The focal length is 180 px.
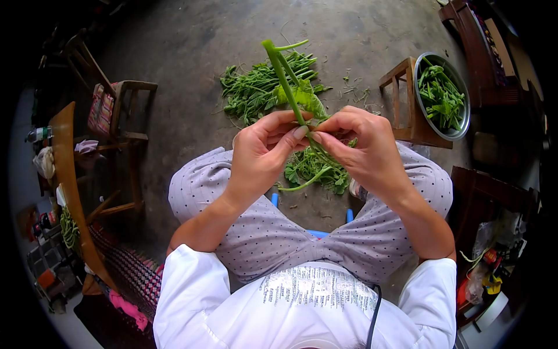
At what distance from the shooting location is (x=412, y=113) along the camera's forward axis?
1.298 feet

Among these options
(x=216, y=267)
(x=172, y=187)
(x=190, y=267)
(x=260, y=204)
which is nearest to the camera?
(x=190, y=267)

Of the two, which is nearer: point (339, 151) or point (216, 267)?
point (339, 151)

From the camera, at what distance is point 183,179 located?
0.306 m

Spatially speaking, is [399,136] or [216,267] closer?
[216,267]

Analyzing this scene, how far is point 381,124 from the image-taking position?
0.153 m

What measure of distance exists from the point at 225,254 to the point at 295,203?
18.65 inches

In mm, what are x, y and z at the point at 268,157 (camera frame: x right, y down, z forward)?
(-14, -20, 196)

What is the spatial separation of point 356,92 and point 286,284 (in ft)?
2.394

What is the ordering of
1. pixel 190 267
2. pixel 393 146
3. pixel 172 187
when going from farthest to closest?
pixel 172 187 → pixel 190 267 → pixel 393 146

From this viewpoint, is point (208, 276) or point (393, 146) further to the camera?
point (208, 276)

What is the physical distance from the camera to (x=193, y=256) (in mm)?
246

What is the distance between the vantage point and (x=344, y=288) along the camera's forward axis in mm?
225

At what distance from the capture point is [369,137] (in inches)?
6.12

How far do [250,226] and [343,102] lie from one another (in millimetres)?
598

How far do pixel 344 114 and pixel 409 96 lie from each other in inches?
16.74

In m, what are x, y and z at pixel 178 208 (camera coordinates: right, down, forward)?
(-0.197, 0.063, 0.298)

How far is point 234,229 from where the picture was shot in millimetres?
352

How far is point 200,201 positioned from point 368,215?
375mm

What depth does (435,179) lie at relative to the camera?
23.1 cm

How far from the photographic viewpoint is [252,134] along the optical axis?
0.189 metres

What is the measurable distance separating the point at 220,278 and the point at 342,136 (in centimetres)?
28.4

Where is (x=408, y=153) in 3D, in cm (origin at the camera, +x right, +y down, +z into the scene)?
(33.1, -5.7, 37.9)
